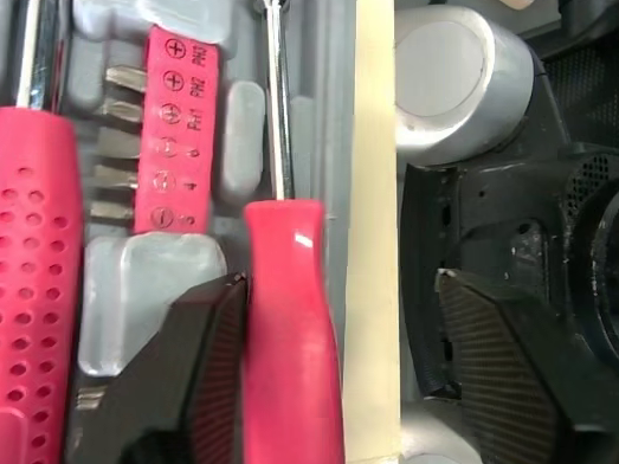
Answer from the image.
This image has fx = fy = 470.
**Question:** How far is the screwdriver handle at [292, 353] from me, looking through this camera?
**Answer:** Around 96 mm

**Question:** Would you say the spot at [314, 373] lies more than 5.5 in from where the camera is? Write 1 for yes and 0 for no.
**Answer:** 0

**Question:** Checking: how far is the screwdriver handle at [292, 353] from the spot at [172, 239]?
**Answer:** Around 38 mm

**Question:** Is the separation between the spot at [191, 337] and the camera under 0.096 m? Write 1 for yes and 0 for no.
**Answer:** 1

